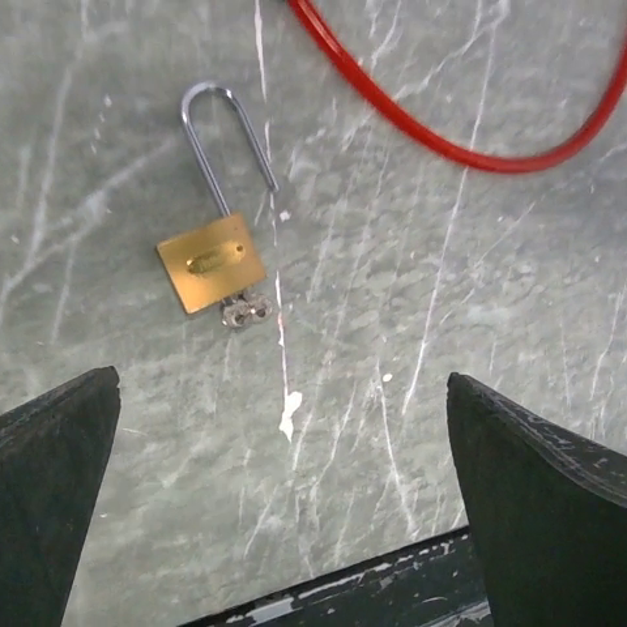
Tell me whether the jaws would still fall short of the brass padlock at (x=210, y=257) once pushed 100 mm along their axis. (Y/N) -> Y.
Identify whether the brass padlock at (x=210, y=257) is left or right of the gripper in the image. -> Left.
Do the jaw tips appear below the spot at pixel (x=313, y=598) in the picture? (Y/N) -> N.
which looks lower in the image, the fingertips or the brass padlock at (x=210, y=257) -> The fingertips.
